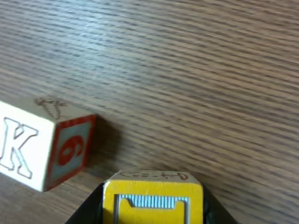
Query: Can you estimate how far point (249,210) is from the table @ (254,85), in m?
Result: about 0.051 m
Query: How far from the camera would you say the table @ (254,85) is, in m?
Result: about 0.093 m
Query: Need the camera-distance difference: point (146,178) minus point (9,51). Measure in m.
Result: about -0.046 m
